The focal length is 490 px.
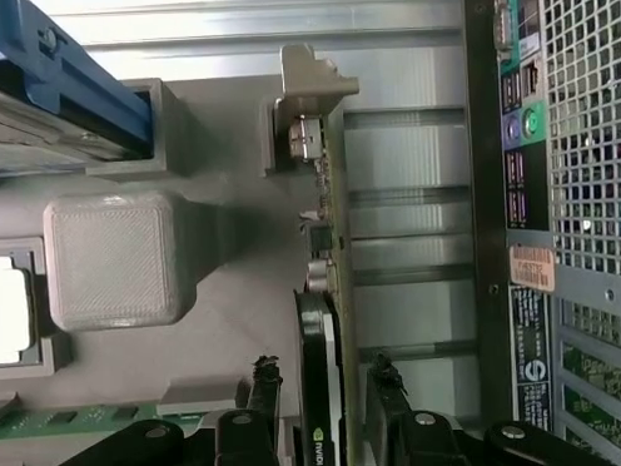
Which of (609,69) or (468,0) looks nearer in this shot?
(609,69)

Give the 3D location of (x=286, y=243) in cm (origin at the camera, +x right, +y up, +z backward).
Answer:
(-1.2, -0.5, -24.3)

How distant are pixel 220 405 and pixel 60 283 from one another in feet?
0.456

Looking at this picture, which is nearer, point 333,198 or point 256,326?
point 333,198

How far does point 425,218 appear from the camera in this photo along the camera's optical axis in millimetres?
251

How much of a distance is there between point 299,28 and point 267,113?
0.070 meters

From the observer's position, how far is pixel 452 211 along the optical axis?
25.2 centimetres

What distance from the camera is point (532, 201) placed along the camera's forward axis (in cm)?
21.1

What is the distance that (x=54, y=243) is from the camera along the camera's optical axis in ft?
0.327

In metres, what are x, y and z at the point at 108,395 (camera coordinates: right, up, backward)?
(-0.099, -0.079, -0.239)

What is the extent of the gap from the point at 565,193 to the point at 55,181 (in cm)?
22.3

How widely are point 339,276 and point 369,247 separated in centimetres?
8.6

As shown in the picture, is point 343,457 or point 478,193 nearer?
point 343,457

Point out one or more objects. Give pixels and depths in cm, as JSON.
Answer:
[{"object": "gpu", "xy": [336, 232], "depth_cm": 16.6}, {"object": "case", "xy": [604, 113], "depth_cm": 16.2}, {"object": "labels", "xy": [531, 268], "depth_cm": 21.4}]

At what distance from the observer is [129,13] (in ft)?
0.791

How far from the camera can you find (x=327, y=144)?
16.3 centimetres

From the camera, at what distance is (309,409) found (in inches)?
6.66

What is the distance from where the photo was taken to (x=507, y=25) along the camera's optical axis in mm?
217
